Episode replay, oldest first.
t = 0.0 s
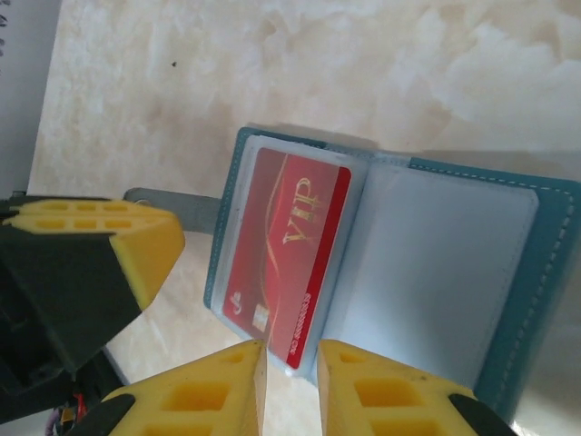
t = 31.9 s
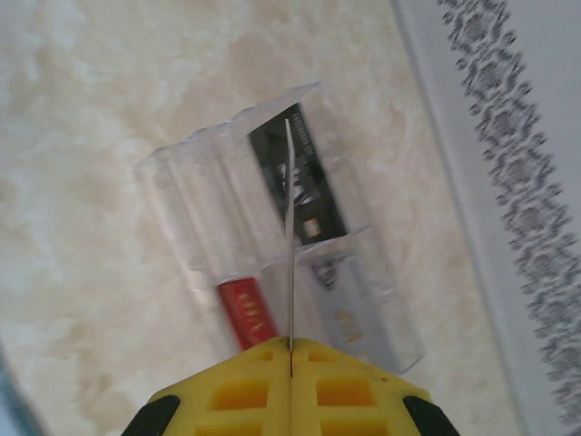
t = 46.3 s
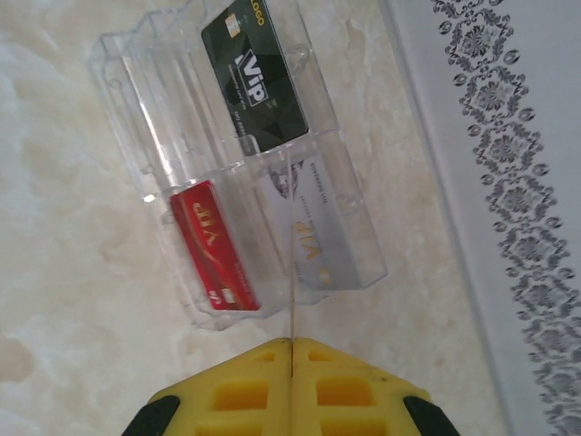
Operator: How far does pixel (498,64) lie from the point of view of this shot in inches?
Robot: 14.5 in
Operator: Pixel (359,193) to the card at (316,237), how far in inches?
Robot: 5.2 in
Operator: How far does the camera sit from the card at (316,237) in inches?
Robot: 9.6 in
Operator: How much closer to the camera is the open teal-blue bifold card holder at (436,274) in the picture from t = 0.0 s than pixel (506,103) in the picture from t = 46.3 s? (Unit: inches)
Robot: 10.1 in
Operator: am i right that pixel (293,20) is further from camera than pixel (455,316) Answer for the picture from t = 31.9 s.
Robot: No
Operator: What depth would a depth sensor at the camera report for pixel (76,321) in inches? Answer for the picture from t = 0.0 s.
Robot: 5.2 in
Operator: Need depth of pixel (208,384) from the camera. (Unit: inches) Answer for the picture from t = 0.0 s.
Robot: 2.8 in
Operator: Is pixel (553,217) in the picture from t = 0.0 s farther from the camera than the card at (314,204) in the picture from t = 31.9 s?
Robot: No
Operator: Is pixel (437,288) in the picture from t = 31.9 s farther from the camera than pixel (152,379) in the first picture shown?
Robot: Yes
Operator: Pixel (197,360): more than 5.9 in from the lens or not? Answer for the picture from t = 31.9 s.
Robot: Yes
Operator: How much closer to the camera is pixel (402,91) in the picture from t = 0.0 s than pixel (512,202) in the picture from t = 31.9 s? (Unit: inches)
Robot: 11.8 in
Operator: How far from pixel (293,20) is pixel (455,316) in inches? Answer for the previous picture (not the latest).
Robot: 14.9 in
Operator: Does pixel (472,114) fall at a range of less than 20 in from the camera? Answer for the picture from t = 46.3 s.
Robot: Yes
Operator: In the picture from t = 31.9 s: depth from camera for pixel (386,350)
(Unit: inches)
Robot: 9.2 in
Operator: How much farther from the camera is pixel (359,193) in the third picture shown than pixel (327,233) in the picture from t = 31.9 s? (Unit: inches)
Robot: 5.2 in
